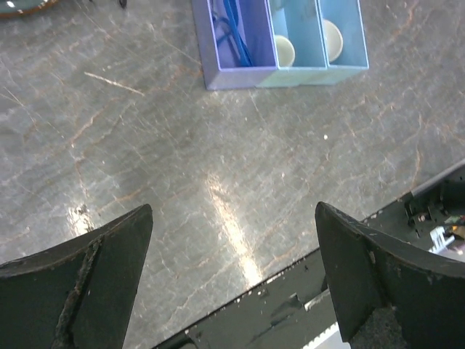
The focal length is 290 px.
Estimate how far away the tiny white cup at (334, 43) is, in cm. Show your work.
Real size ≈ 5.4 cm
Edges: (330, 22), (337, 57)
Apparent size = √((337 − 330)² + (57 − 22)²) = 36 px
Depth = focal length × real size ÷ apparent size = 290 × 5.4 ÷ 36 = 43.5 cm
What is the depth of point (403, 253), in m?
0.082
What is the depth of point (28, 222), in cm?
30.3
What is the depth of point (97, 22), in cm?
33.9
